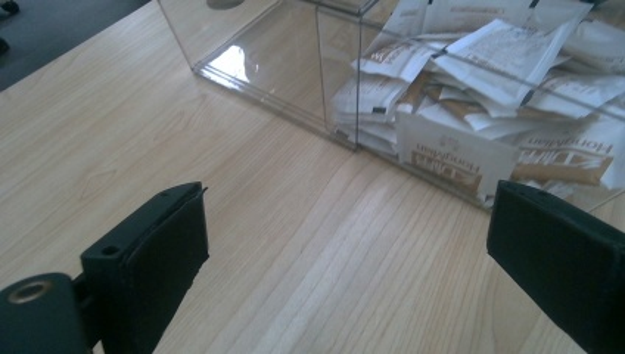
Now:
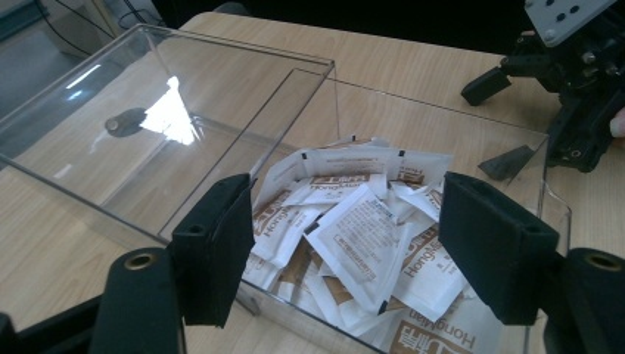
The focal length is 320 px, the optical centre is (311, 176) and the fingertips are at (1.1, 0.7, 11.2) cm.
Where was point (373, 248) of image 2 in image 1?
[513, 59]
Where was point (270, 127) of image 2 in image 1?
out of view
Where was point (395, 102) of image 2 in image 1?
out of view
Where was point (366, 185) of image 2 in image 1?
[499, 19]
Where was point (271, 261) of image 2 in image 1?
[396, 79]
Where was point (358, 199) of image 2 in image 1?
[493, 29]
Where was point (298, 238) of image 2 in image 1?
[423, 62]
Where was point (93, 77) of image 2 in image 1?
out of view
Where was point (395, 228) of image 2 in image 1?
[542, 38]
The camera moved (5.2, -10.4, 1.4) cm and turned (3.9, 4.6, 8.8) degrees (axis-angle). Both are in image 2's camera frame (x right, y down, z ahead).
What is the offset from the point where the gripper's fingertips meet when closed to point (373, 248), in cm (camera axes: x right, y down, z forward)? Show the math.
Match in image 1: (513, 59)
Lens distortion: small
Without the rotation = (513, 59) rotated by (-3.9, -4.6, -8.8) degrees = (458, 62)
Shift in y = 62 − 248 = -186 px
Pixels from centre = 62 − 176 = -114 px
Depth = (focal length × move down − pixels from centre × move ahead) ÷ shift = (320 × (-10.4) − (-114) × 1.4) ÷ (-186) = (-3328 − (-159.6)) ÷ (-186) = -3168.4 ÷ (-186) = 17.0 cm
Right of the camera = (x − centre x) × depth ÷ focal length = (373 − 311) × 17.0 ÷ 320 = 3.3 cm
Down from the camera = (y − centre y) × depth ÷ focal length = (248 − 176) × 17.0 ÷ 320 = 3.8 cm
Offset = (right, down, depth) − fingertips = (3.3, 3.8, 17.0) − (1.1, 0.7, 11.2) = (2.2, 3.1, 5.8) cm
Between the fingers? no
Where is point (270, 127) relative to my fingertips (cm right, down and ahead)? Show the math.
Match in image 1: out of view, so can't triangulate
Depth by eye ≈ 20.2 cm
Right of the camera = (x − centre x) × depth ÷ focal length = (270 − 311) × 20.2 ÷ 320 = -2.6 cm
Down from the camera = (y − centre y) × depth ÷ focal length = (127 − 176) × 20.2 ÷ 320 = -3.1 cm
Offset = (right, down, depth) − fingertips = (-2.6, -3.1, 20.2) − (1.1, 0.7, 11.2) = (-3.7, -3.8, 9.0) cm
Between the fingers? no
